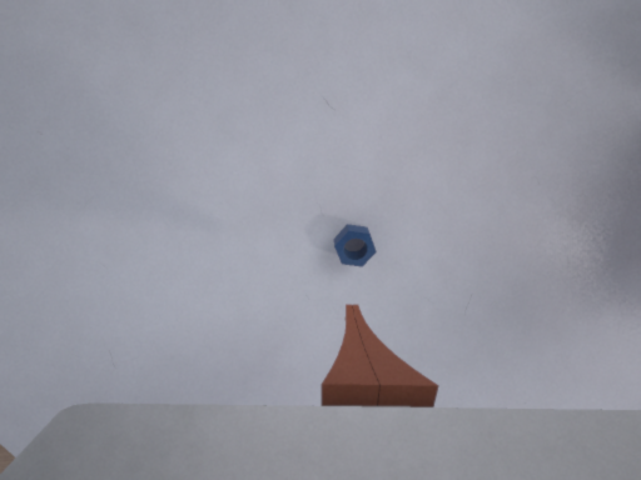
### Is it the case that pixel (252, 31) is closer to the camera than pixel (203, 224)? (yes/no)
Yes.

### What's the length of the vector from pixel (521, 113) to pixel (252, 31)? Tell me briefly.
~102mm

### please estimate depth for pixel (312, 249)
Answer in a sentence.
I'd say 124mm.

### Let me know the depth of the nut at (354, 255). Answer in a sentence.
Its depth is about 120mm.

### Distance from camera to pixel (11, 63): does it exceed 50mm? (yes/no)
Yes.

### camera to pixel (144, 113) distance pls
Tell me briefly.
Maybe 102mm.

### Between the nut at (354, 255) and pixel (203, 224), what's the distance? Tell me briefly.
Somewhere around 70mm.

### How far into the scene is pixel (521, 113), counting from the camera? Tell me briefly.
Estimated at 100mm.

